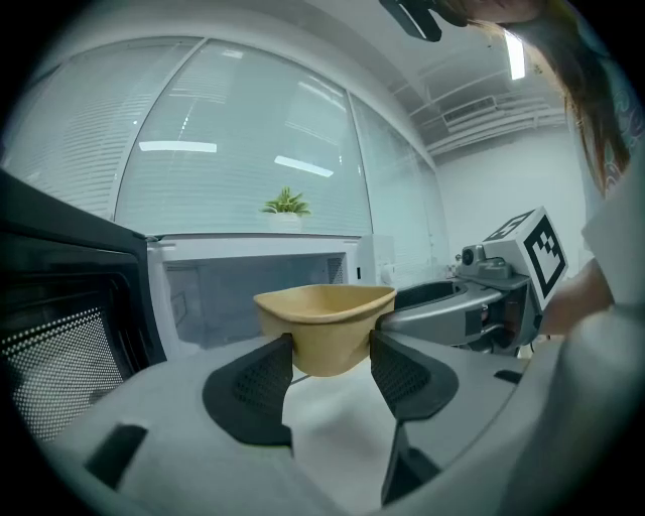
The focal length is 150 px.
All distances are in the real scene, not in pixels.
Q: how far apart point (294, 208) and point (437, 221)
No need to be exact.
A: 220 centimetres
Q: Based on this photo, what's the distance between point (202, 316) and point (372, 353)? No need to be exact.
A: 43 centimetres
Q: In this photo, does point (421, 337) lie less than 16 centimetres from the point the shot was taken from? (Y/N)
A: Y
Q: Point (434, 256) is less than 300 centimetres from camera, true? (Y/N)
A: Y
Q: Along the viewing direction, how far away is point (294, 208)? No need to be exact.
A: 27 centimetres
